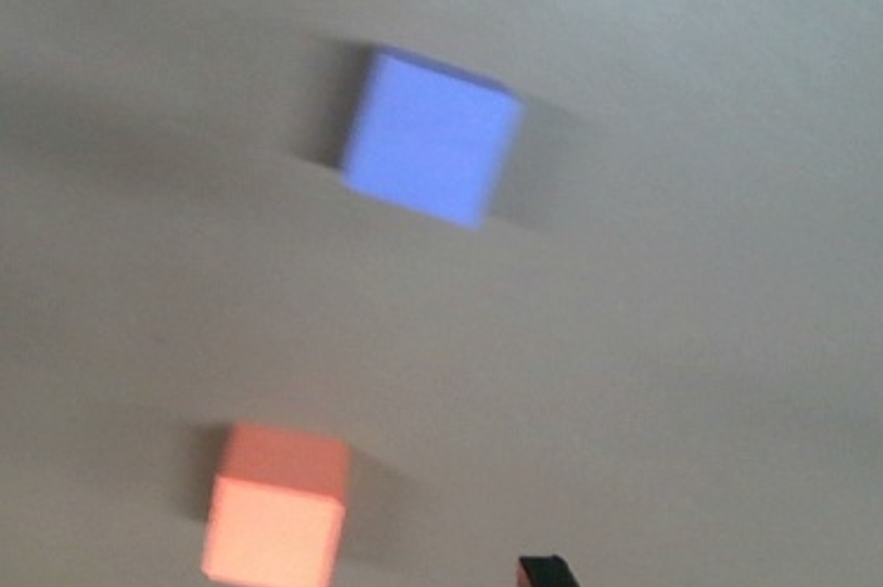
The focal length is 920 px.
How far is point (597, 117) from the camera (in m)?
0.442
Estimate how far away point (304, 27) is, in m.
0.439
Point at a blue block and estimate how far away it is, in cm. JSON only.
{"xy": [432, 133], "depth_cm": 39.5}
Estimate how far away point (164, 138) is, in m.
0.462
